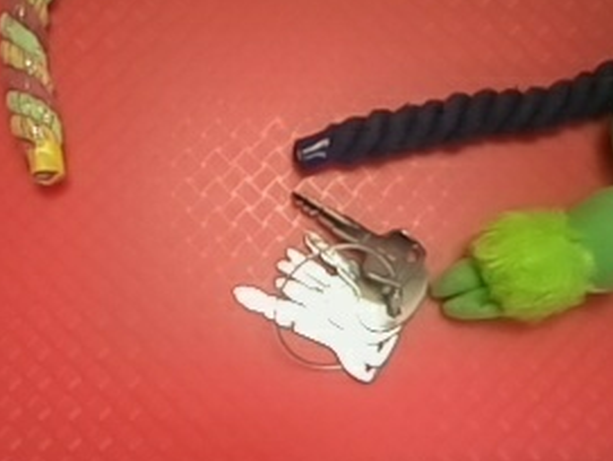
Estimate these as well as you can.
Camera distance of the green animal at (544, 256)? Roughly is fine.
It's roughly 0.26 m from the lens.
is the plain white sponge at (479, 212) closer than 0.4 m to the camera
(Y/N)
I don't see any plain white sponge in this image.
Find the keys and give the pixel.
(335, 297)
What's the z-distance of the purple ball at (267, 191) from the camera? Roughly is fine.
I can't spot any purple ball.
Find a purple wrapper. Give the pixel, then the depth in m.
I don't see a purple wrapper.
